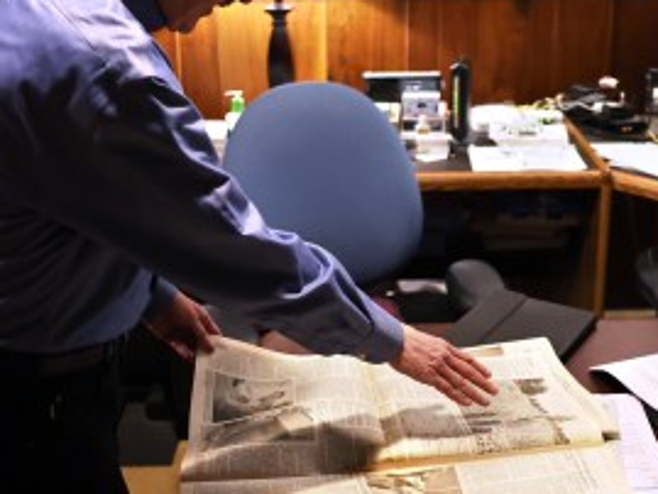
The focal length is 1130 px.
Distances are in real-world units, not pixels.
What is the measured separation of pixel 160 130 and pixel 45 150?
145 millimetres

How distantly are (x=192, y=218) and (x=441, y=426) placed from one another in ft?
1.41

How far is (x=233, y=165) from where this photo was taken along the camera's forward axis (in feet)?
7.91

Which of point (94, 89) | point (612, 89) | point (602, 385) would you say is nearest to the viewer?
point (94, 89)

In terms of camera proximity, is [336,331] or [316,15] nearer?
[336,331]

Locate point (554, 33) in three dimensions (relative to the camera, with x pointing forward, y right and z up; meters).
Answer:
(3.48, 0.70, 0.67)

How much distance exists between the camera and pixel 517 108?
3.40 meters

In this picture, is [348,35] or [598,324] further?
[348,35]

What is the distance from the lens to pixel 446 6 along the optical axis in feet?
11.3

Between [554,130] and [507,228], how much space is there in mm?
500

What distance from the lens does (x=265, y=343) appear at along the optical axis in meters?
1.83

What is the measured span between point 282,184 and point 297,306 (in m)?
1.07

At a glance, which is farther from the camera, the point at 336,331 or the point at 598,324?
the point at 598,324

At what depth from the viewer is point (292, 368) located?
1.64 meters

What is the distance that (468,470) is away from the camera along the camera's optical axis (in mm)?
1370

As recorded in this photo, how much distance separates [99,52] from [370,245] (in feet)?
4.19

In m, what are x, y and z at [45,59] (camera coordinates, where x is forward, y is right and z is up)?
(1.30, -0.32, 0.21)

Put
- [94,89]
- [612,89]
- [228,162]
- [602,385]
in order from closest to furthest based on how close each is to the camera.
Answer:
[94,89] < [602,385] < [228,162] < [612,89]

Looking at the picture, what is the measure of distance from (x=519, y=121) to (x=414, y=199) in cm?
77

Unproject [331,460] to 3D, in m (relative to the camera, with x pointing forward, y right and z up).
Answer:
(1.39, 0.00, -0.26)

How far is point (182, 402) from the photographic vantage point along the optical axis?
2317mm

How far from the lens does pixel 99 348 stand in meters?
1.62

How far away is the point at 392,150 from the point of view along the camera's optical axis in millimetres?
2509
